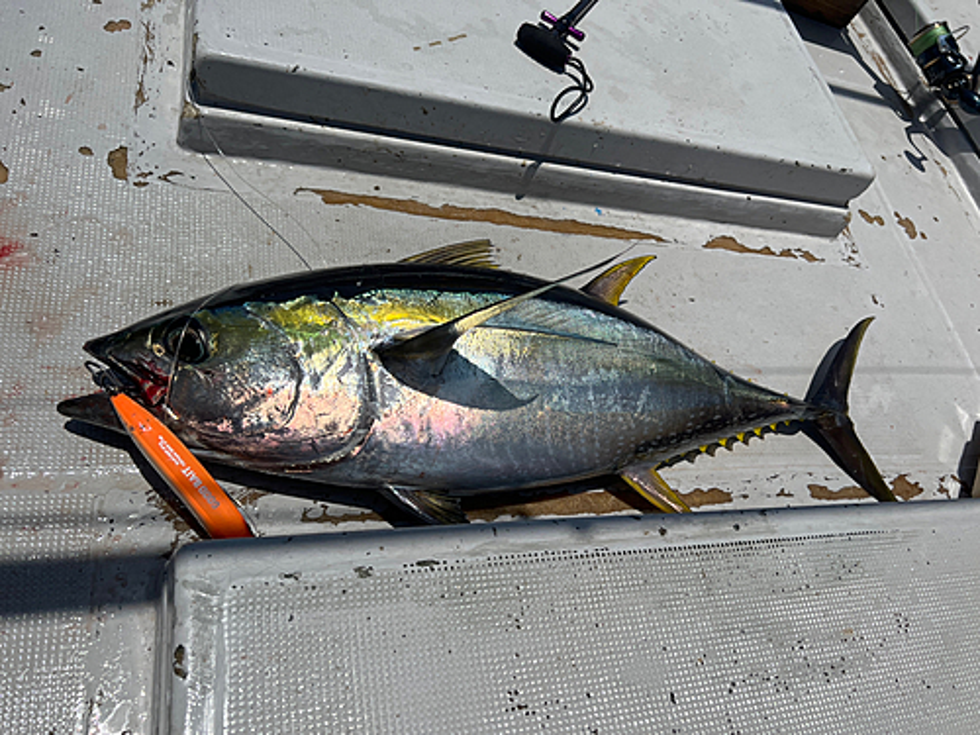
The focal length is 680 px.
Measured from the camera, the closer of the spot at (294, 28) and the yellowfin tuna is the yellowfin tuna.
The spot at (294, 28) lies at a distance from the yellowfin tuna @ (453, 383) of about 60.4 cm.
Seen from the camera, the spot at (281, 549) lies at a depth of 68.3 cm.
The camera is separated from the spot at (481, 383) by 82.4 cm.
